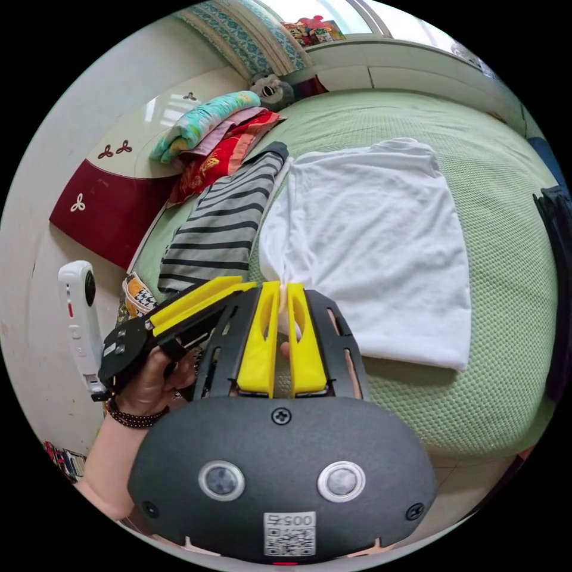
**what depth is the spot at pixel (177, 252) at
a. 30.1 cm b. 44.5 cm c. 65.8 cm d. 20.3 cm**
a

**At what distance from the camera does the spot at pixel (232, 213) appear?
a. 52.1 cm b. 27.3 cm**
b

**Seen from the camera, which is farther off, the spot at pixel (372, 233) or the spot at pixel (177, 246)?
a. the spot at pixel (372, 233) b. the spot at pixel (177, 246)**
b

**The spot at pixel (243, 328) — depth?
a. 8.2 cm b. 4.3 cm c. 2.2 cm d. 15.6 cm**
a

